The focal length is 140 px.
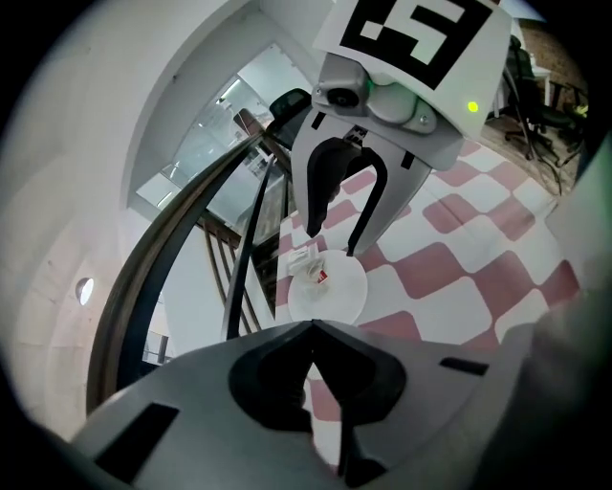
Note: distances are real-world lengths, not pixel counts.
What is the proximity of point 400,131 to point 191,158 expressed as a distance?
4286 millimetres

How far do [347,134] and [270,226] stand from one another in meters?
2.31

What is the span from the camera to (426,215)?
20.2 centimetres

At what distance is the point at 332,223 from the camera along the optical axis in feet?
1.07

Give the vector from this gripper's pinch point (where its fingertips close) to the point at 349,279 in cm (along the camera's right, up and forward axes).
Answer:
(5.8, 0.2, 11.3)

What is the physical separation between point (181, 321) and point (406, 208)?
1.90 m

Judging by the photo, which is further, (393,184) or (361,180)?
(361,180)

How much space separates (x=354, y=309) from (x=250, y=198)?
3.94 metres

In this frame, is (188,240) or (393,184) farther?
(188,240)

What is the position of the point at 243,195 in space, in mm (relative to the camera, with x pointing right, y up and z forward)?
(-1670, 1344, 3423)

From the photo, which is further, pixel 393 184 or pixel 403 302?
pixel 403 302

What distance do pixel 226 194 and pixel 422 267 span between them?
13.381 feet

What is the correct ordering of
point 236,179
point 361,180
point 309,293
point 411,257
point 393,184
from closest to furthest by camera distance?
1. point 393,184
2. point 411,257
3. point 309,293
4. point 361,180
5. point 236,179

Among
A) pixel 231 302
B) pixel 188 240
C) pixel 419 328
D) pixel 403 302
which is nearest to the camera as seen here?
pixel 419 328

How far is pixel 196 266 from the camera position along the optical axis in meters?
1.48

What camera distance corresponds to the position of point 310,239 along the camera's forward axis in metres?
0.34

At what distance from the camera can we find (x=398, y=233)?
0.724 ft

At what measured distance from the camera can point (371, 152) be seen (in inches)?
3.23

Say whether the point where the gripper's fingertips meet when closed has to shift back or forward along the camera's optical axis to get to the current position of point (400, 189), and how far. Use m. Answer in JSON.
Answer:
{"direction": "back", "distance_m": 0.029}

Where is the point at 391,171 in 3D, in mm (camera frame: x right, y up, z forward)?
(54, 49, 79)

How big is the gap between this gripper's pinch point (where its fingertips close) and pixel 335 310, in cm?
11.6

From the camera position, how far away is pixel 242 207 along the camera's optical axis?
11.874 feet

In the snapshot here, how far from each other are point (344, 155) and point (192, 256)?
201.0cm

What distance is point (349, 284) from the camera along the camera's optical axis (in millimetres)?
220

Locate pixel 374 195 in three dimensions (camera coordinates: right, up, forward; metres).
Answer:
(0.048, 0.038, 0.097)

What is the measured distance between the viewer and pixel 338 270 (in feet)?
0.80

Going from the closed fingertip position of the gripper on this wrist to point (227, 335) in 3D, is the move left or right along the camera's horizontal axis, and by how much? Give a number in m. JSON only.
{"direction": "left", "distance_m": 0.175}
